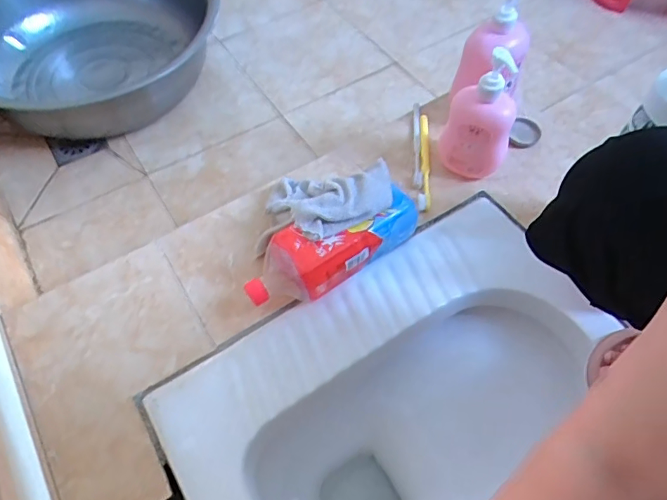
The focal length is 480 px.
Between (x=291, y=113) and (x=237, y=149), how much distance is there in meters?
0.188

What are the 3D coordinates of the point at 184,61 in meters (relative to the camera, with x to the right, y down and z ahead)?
(-0.316, -0.400, 1.009)

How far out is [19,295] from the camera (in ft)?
2.319

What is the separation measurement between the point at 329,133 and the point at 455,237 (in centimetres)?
47.9

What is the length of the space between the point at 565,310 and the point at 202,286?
457mm

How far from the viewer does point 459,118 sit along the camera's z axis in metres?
0.606

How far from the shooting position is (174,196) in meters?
0.917

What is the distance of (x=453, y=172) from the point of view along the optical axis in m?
0.694

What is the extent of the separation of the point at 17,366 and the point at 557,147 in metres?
0.778

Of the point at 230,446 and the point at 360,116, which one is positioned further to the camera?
the point at 360,116

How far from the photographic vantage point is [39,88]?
3.803 feet

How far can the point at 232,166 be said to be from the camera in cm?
97.0

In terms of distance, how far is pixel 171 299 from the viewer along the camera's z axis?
1.930ft

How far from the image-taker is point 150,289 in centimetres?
60.8

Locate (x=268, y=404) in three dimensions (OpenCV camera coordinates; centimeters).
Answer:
(-7.1, 16.8, 52.0)

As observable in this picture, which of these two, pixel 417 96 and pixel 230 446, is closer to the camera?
pixel 230 446

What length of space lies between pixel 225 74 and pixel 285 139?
0.450 m

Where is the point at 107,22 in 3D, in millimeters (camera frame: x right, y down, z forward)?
(-595, -600, 1256)

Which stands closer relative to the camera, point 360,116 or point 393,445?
point 393,445

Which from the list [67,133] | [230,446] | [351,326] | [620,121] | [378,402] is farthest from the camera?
[620,121]

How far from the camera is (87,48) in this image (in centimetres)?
123.5

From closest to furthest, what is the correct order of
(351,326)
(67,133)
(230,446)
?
(230,446) → (351,326) → (67,133)

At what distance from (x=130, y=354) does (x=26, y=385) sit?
113 millimetres
